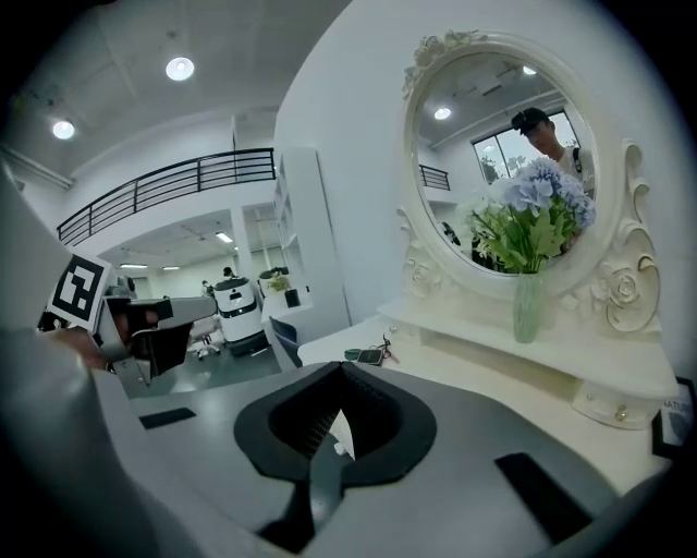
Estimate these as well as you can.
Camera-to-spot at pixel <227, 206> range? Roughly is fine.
96 inches or so.
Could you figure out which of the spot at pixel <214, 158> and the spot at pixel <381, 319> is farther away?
That would be the spot at pixel <214, 158>.
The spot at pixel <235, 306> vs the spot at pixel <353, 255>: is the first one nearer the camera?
No
